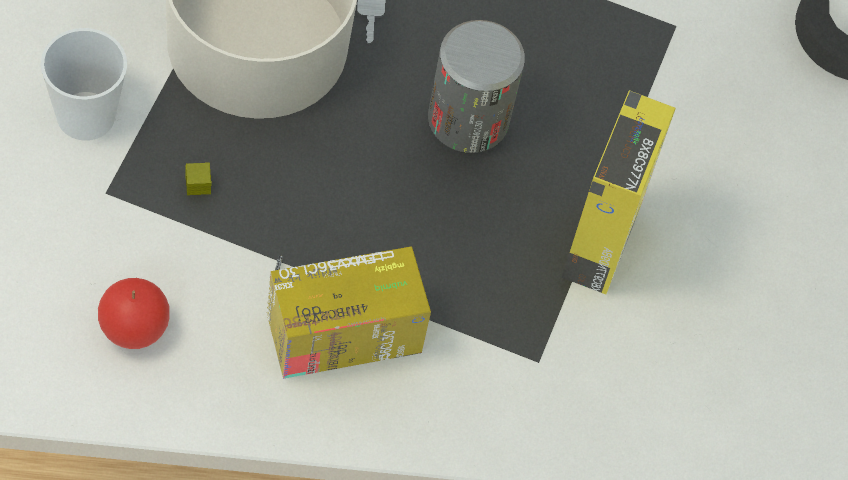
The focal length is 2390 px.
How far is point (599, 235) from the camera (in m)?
2.01
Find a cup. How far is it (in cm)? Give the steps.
Position in the image: (84, 81)
Edge pixels: (72, 29), (105, 133)
Span in pixels = √((105 − 72)² + (133 − 29)²) = 109 px
Actual span ≈ 9.7 cm
Depth = focal length × actual span / span in pixels = 2390 × 9.7 / 109 = 212.7 cm
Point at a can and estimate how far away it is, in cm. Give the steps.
Position in the image: (475, 86)
Edge pixels: (463, 151), (489, 21)
Span in pixels = √((489 − 463)² + (151 − 21)²) = 133 px
Actual span ≈ 12.4 cm
Depth = focal length × actual span / span in pixels = 2390 × 12.4 / 133 = 222.8 cm
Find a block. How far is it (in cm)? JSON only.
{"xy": [198, 178], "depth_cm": 208.1}
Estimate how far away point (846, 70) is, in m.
2.21
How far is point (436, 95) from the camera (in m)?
2.11
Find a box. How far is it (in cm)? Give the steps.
Position in the image: (347, 312)
Edge pixels: (270, 326), (426, 297)
Span in pixels = √((426 − 270)² + (326 − 297)²) = 159 px
Actual span ≈ 13.6 cm
Depth = focal length × actual span / span in pixels = 2390 × 13.6 / 159 = 204.4 cm
